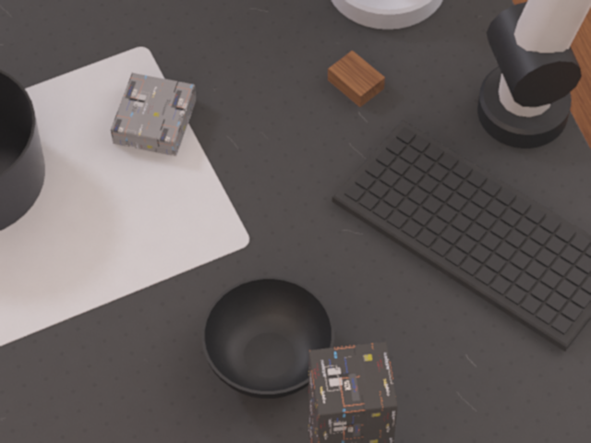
The camera sees the block at pixel (355, 78) at a depth of 6ft.
From where the picture was taken, point (487, 89) is about 6ft away.
In this image, the depth of point (129, 252) is roughly 6ft.
Along the camera's viewing axis, the box at pixel (153, 114) is 6ft out.
The estimated depth of point (494, 82) from the camera is 6ft.
From the lens, point (255, 389) is about 5ft away.
In this image, the depth of point (477, 185) is roughly 6ft.
